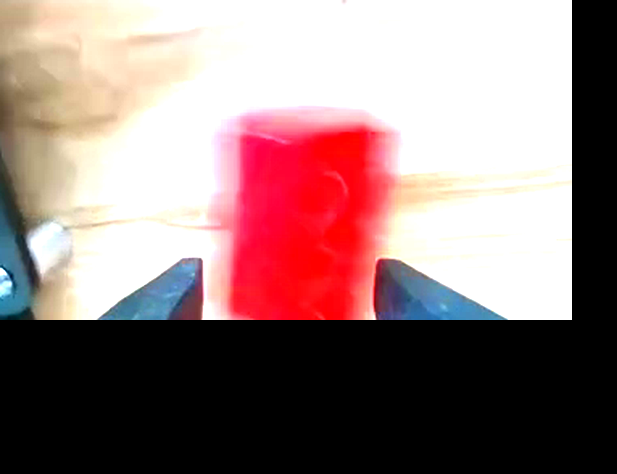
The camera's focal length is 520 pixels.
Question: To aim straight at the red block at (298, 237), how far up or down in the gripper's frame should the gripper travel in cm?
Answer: 0.7 up

